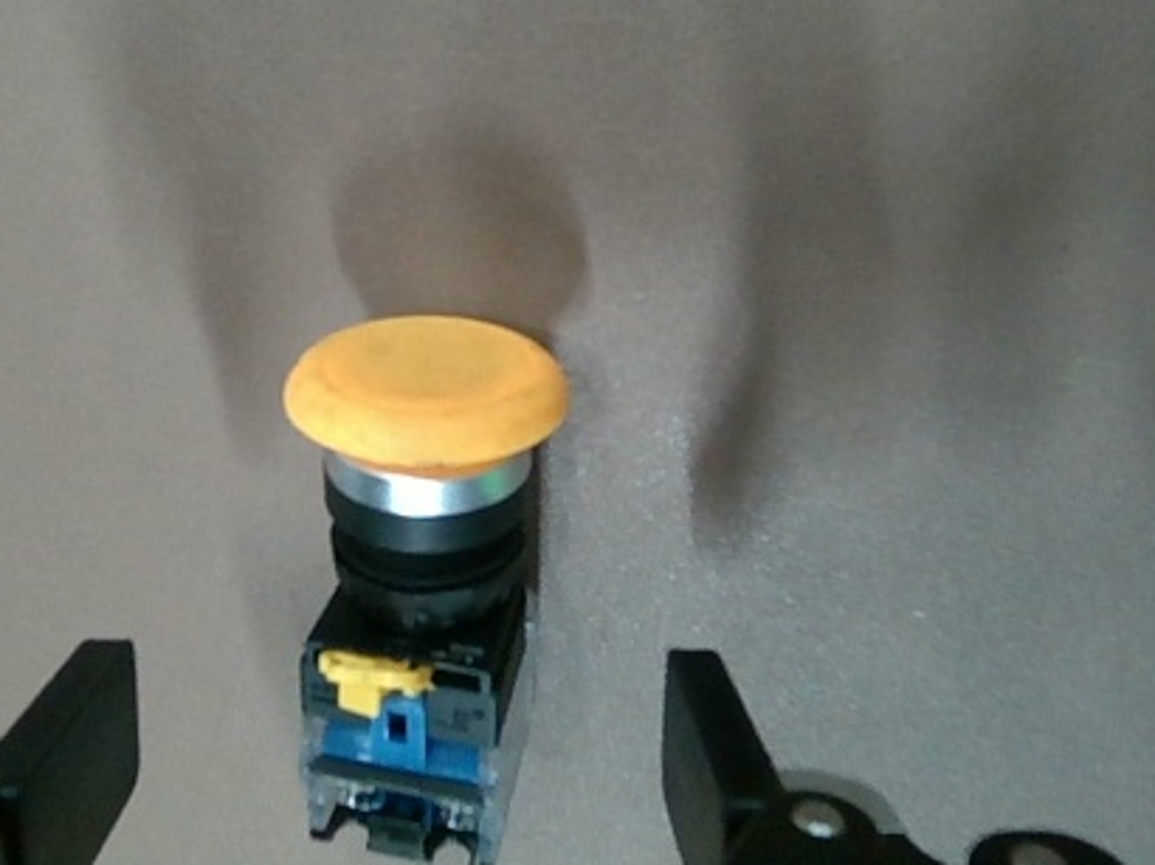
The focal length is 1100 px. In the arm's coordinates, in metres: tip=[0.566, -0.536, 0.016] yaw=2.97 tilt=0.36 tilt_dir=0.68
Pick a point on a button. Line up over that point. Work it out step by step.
Button: pixel (409, 570)
Going straight down, the gripper lands at: (399, 726)
Gap right in the picture ~ 0.005 m
Gap up in the picture ~ 0.033 m
Picture right, in the arm's axes = (cos(yaw), sin(yaw)) = (cos(2.97), sin(2.97)) = (-0.985, 0.171)
Picture up, in the arm's axes = (-sin(yaw), cos(yaw)) = (-0.171, -0.985)
Move = gap right * picture right + gap up * picture up = 0.005 * (-0.985, 0.171) + 0.033 * (-0.171, -0.985) = (-0.011, -0.032) m
Goal = tip + move = (0.566, -0.536) + (-0.011, -0.032) = (0.555, -0.568) m
Length of the move = sqrt((-0.011)**2 + (-0.032)**2) = 0.034 m
Lined up already (within 0.02 m)? 0.034 >= 0.02, so no
